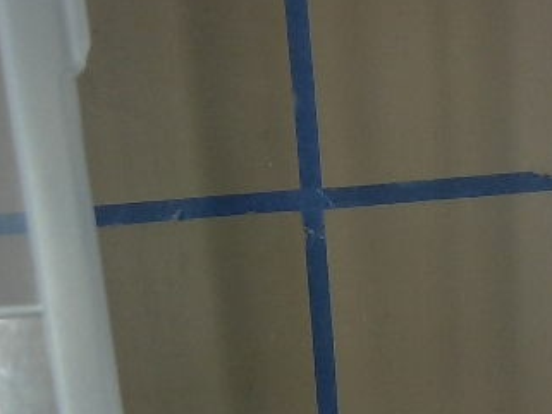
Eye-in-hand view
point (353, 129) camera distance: 14.1 inches
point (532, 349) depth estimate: 15.2 inches
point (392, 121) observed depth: 14.1 inches
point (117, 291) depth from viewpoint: 15.0 inches
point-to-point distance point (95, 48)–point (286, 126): 3.5 inches
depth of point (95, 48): 13.8 inches
